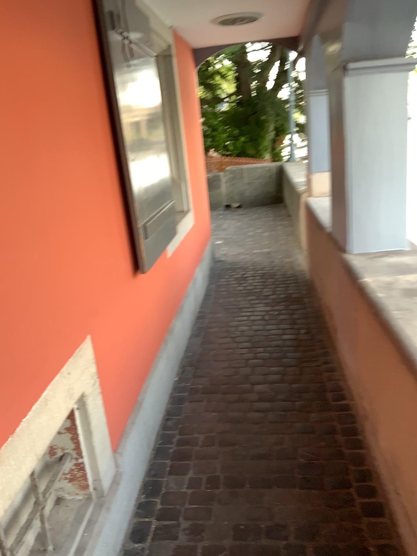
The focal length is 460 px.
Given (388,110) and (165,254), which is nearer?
(388,110)

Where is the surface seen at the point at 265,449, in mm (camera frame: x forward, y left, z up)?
(2125, -255, -794)

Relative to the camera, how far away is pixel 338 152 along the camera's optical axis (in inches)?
96.6

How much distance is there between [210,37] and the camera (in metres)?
4.01

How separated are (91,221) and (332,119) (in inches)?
60.1

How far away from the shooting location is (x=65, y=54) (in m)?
1.55

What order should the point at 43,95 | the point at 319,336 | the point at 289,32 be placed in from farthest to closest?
the point at 289,32 → the point at 319,336 → the point at 43,95

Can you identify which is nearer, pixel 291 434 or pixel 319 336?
pixel 291 434

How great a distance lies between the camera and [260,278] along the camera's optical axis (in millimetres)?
4480

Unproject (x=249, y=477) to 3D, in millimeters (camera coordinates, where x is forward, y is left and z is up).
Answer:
(1960, -171, -851)

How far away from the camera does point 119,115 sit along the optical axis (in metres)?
1.94

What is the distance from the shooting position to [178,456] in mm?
2141

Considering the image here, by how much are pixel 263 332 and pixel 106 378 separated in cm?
177

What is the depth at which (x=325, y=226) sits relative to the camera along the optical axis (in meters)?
3.38

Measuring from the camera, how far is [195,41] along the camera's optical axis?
4.04m

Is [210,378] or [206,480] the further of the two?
[210,378]

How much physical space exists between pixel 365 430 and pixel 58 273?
5.03ft

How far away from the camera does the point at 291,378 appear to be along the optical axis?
270 cm

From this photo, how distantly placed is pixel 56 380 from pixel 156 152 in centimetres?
161

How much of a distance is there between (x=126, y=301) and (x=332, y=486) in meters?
1.15

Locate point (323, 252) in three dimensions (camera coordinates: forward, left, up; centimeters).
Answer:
(320, -79, 17)

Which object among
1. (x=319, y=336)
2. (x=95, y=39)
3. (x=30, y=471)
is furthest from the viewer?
(x=319, y=336)

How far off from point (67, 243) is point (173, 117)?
2.18m
